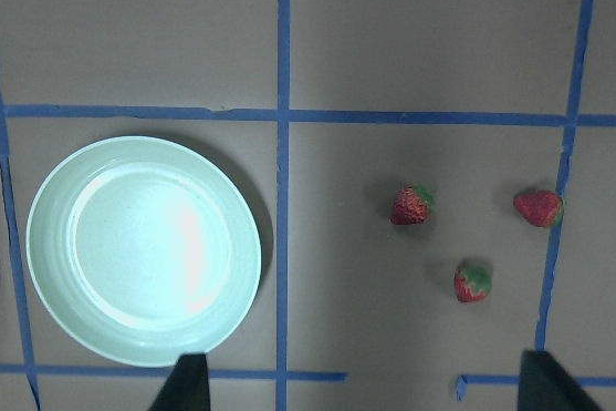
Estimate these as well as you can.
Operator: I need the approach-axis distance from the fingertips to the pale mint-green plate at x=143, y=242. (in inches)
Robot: 11.5 inches
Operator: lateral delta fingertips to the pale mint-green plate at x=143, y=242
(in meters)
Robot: left 0.178 meters
